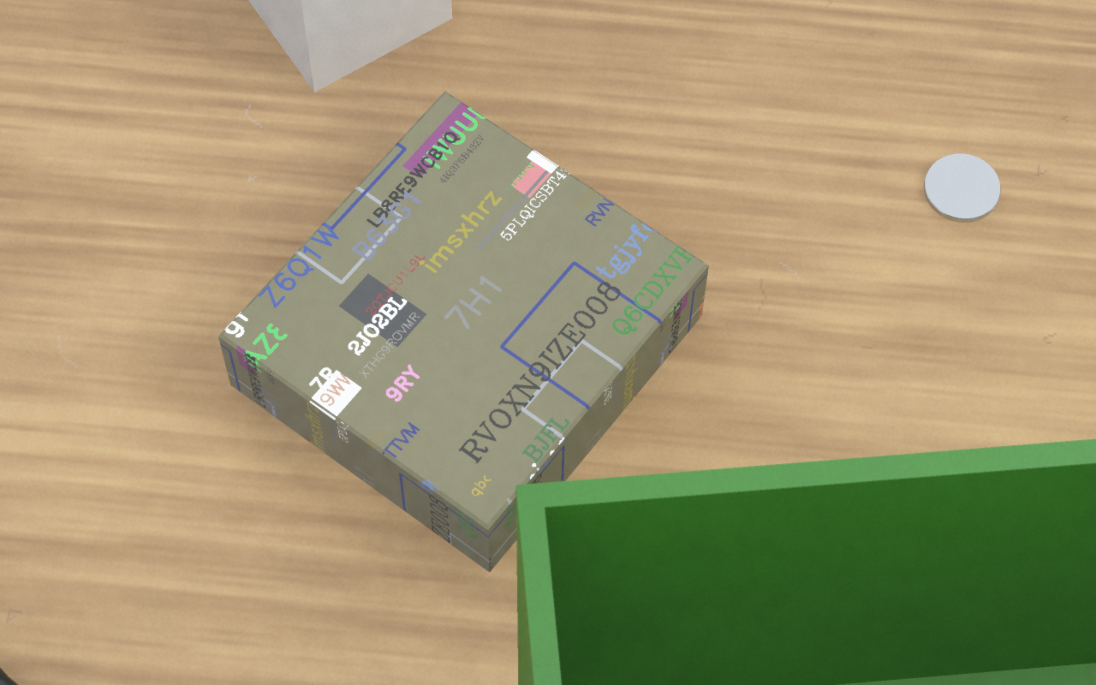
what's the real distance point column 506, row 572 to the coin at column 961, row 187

About 5.9 inches

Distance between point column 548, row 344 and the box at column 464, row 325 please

About 0.8 inches

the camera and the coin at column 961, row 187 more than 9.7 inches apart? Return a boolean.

True

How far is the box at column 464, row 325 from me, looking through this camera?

About 22.0 inches

